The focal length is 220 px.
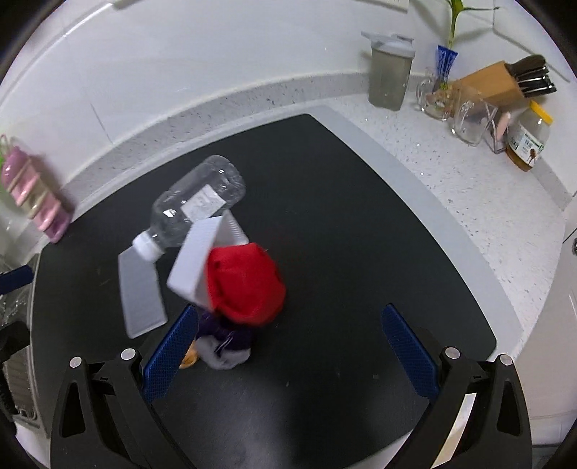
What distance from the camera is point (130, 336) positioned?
0.166m

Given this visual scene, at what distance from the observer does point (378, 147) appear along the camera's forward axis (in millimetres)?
289

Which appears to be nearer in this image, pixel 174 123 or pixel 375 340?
pixel 375 340

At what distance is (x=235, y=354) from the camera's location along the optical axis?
5.57 inches

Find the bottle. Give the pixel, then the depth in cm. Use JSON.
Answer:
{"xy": [194, 207], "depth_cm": 19.2}

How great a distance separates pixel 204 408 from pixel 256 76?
1.530 feet

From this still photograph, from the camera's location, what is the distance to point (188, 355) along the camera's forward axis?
0.151 meters

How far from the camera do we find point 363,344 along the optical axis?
6.31 inches

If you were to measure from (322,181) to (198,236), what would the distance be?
6.17 inches

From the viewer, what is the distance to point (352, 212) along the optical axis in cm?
22.8

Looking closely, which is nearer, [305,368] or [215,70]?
[305,368]

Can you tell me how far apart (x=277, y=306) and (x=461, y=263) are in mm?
198

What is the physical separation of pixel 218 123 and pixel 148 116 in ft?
0.432

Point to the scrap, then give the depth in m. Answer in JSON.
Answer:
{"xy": [225, 348], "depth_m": 0.137}

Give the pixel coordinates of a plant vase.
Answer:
(445, 61)

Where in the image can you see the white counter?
(486,201)

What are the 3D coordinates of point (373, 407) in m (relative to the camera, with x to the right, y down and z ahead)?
(0.066, 0.129, 0.131)

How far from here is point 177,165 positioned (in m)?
0.299

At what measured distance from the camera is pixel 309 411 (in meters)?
0.135

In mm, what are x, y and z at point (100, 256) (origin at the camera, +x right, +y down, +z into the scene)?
(-262, 16, 223)

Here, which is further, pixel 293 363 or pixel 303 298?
pixel 303 298
